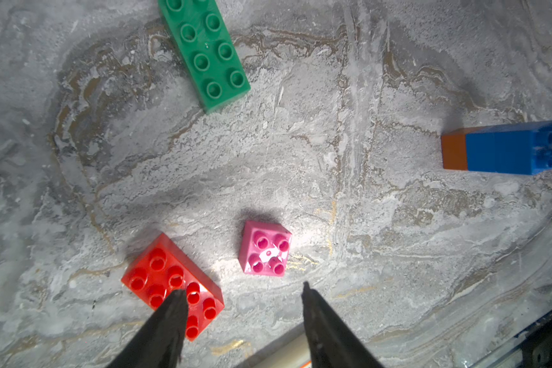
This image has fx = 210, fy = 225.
Which one's nearer to the gripper jaws — the green brick at pixel (193, 19) or the pink lego brick at pixel (265, 242)? Use a full sentence. -> If you compare the green brick at pixel (193, 19) and the pink lego brick at pixel (265, 242), the one nearest the gripper jaws is the pink lego brick.
